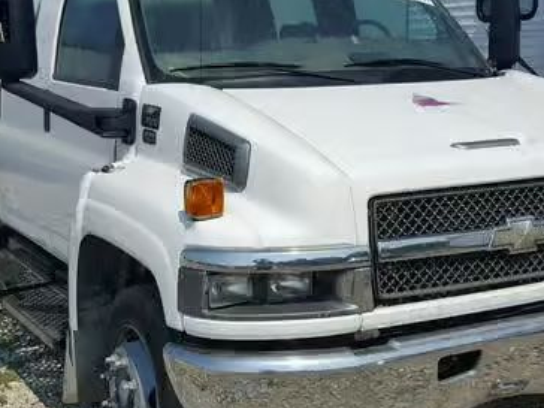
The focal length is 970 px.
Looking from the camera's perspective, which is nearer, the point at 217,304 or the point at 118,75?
the point at 217,304

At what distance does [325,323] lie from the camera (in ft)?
10.2

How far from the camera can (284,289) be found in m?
3.15

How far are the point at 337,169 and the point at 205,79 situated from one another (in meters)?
0.99

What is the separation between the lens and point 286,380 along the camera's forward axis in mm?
3103

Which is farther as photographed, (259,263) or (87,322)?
(87,322)

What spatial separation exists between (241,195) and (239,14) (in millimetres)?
1265

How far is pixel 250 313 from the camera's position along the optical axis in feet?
10.3

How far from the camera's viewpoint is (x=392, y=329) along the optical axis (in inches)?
129

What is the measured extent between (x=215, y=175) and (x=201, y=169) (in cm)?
11

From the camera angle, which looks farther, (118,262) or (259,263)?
(118,262)

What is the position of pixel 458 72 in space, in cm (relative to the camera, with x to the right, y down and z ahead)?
(86, -60, 440)

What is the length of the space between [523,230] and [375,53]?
52.1 inches

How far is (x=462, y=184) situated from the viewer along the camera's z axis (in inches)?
128

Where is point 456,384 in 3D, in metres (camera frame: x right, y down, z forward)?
(0.63, 0.62, 3.31)

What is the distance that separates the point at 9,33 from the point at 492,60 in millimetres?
2388

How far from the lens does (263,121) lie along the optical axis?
11.2 ft

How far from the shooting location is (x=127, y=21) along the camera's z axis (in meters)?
4.16

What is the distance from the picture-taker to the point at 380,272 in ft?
10.5

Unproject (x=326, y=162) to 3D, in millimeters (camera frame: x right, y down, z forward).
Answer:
(180, -138, 3190)

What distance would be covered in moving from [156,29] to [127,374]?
4.75 feet
